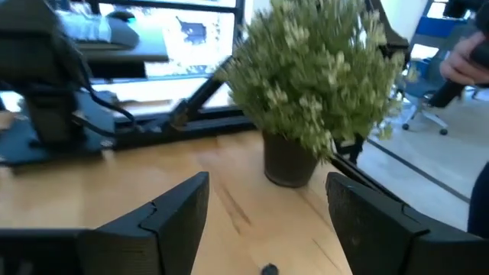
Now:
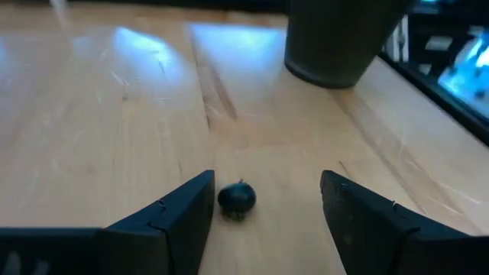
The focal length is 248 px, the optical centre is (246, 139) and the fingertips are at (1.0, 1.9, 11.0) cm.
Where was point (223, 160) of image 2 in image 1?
[254, 254]
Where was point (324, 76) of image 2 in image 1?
[290, 181]
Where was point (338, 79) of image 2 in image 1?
[298, 181]
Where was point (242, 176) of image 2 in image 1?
[268, 261]
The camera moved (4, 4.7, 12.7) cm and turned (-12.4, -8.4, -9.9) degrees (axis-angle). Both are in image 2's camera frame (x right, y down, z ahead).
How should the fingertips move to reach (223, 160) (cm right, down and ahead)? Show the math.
Match in image 1: (254, 254)
Lens distortion: small
Without the rotation = (254, 254) rotated by (12.4, 8.4, 9.9) degrees = (275, 198)
Disparity in x = 275 - 223 = 52 px
Pixels from centre = 275 - 246 = 29 px
Depth = (focal length * move right - pixels from centre * move ahead) / disparity = (248 * 4 - 29 * 12.7) / 52 = (992 - 368.3) / 52 = 623.7 / 52 = 12.0 cm
Right of the camera = (x - centre x) * depth / focal length = (223 - 246) * 12.0 / 248 = -1.1 cm
Down from the camera = (y - centre y) * depth / focal length = (160 - 139) * 12.0 / 248 = 1.0 cm
From the fingertips = (right, down, depth) - fingertips = (-1.1, 1.0, 12.0) - (1.0, 1.9, 11.0) = (-2.1, -0.9, 1.0) cm
If I closed now, would that point be between the fingertips? maybe
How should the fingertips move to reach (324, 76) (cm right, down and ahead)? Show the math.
Match in image 1: (290, 181)
Lens distortion: small
Without the rotation = (290, 181) rotated by (12.4, 8.4, 9.9) degrees = (324, 138)
Disparity in y = 138 - 76 = 62 px
Pixels from centre = 138 - 139 = -1 px
Depth = (focal length * move down - pixels from centre * move ahead) / disparity = (248 * 4.7 - (-1) * 12.7) / 62 = (1165.6 - (-12.7)) / 62 = 1178.3 / 62 = 19.0 cm
Right of the camera = (x - centre x) * depth / focal length = (324 - 246) * 19.0 / 248 = 6.0 cm
Down from the camera = (y - centre y) * depth / focal length = (76 - 139) * 19.0 / 248 = -4.8 cm
From the fingertips = (right, down, depth) - fingertips = (6.0, -4.8, 19.0) - (1.0, 1.9, 11.0) = (5.0, -6.7, 8.0) cm
If I closed now, would that point be between the fingertips? no
